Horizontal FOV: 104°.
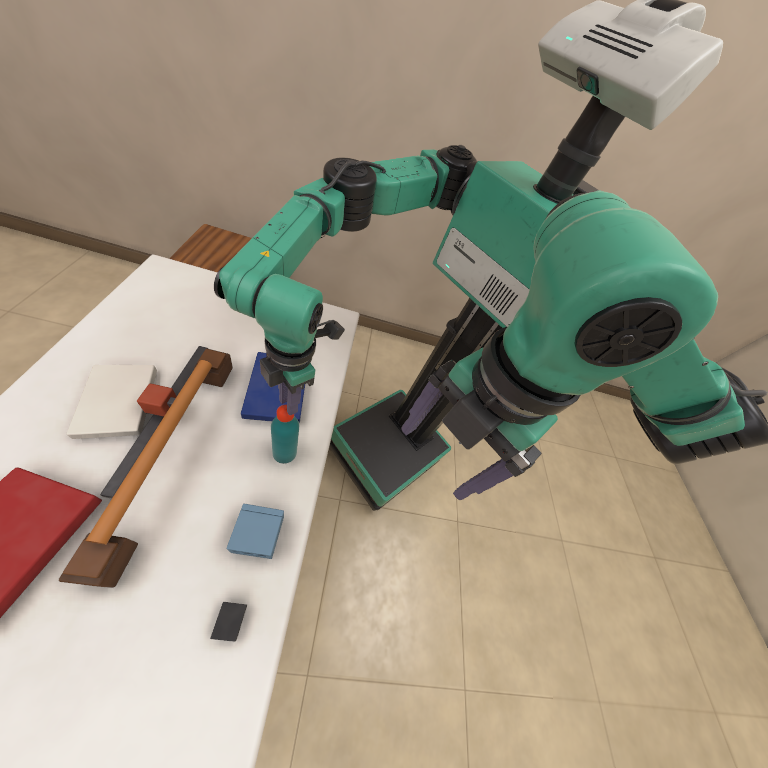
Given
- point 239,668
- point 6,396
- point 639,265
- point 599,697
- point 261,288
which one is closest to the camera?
point 639,265

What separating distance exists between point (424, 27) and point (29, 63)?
157.5 centimetres

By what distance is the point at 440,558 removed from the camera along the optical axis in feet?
4.53

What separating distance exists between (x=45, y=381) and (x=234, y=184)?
4.183 feet

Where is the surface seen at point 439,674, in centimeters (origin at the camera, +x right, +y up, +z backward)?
(21.1, -110.6, -114.4)

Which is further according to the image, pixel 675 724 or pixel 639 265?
pixel 675 724

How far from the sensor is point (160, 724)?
0.45 metres

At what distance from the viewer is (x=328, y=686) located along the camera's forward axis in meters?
1.05

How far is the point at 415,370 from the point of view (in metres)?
2.01

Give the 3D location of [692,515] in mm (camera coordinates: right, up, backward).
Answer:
(1985, -846, -1935)

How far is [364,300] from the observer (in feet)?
6.43

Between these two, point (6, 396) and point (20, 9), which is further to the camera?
point (20, 9)

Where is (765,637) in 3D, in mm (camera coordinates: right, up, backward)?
(1996, -1326, -1573)

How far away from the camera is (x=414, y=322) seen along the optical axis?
2064 mm

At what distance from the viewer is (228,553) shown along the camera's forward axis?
0.58 m

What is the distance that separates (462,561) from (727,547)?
5.694ft

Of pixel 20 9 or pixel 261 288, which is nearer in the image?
pixel 261 288

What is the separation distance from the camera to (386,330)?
212.1 centimetres

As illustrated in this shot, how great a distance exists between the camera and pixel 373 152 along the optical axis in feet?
4.35

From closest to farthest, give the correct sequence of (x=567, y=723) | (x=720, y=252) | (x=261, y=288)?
(x=261, y=288)
(x=567, y=723)
(x=720, y=252)

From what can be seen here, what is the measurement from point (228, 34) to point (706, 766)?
336.0 cm

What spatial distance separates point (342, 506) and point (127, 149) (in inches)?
76.96

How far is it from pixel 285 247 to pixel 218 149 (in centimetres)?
146.9
